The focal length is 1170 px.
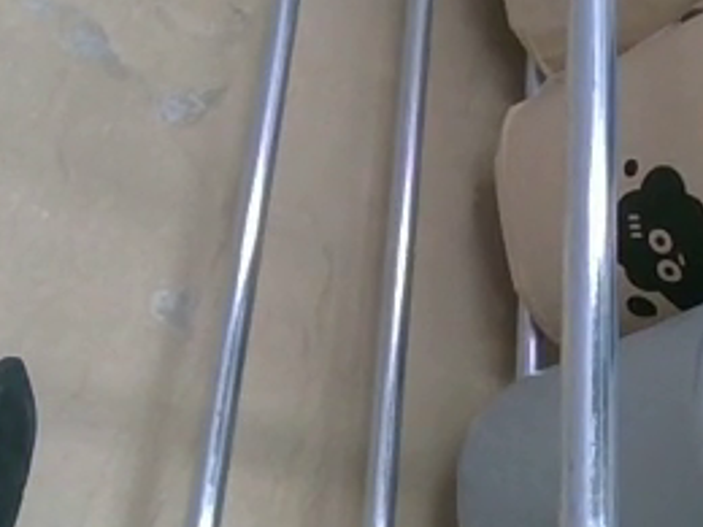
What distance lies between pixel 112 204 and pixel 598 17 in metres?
0.192

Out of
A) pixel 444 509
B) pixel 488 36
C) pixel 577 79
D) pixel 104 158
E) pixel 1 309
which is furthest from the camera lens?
pixel 488 36

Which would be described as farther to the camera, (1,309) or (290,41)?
(290,41)

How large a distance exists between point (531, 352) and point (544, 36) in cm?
12.1

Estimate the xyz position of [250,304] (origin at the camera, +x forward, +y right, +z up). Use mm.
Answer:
(387, -32, -13)

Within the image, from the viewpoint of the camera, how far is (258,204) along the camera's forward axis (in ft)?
1.301

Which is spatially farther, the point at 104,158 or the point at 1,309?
the point at 104,158

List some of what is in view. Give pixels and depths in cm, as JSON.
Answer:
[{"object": "grey roll", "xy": [661, 474], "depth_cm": 31.4}]

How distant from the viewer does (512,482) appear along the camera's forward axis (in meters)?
0.368

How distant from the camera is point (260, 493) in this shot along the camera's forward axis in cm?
37.3

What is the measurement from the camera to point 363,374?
40.4 centimetres

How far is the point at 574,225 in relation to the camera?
0.702 feet

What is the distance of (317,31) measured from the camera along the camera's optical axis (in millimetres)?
433

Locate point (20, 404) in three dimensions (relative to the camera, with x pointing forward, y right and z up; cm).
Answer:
(14.9, -4.1, -1.7)

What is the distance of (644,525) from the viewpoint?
1.039ft

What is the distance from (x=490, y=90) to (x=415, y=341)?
11.7 centimetres

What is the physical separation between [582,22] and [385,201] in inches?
8.00

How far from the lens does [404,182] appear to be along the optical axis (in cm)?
43.1
